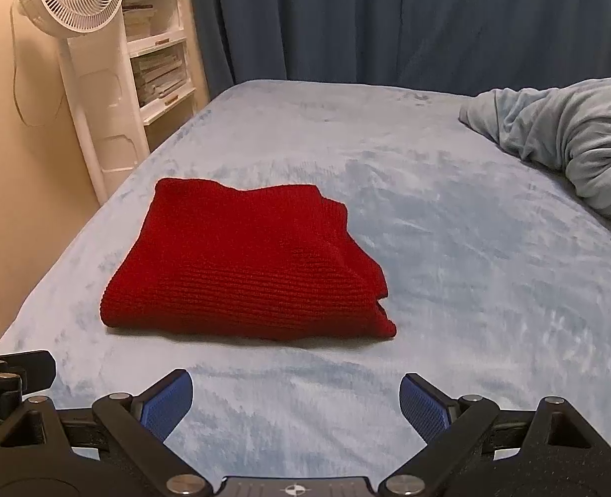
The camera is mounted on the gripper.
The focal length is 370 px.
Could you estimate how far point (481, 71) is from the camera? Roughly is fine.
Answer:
Around 48 inches
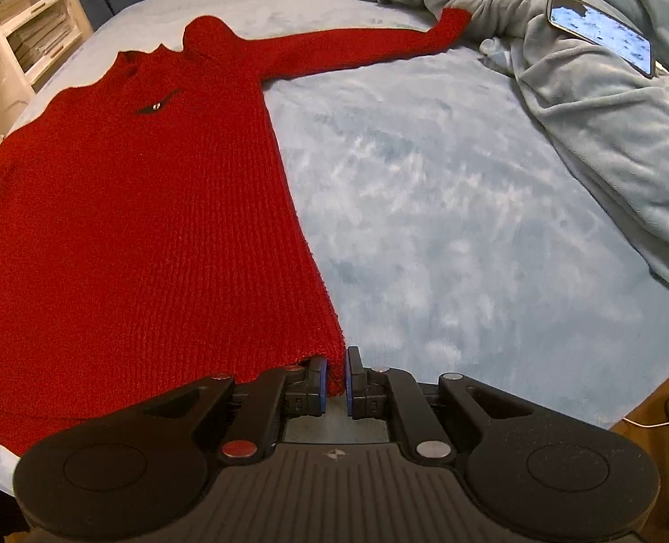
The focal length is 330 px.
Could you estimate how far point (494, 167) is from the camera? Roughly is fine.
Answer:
Around 12 inches
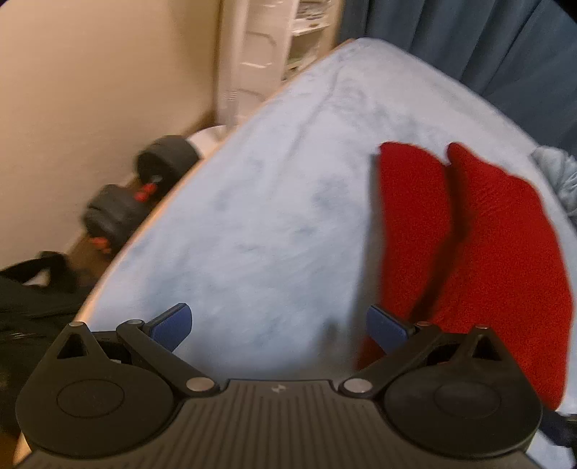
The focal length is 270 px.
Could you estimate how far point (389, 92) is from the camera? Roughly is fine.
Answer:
Around 19 inches
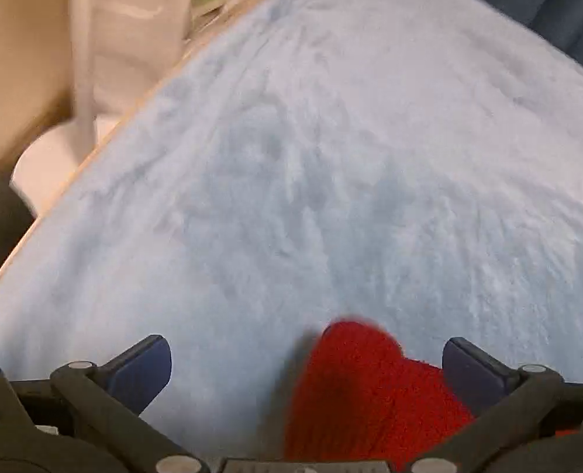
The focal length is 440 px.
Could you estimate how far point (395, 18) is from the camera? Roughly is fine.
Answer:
Around 24 inches
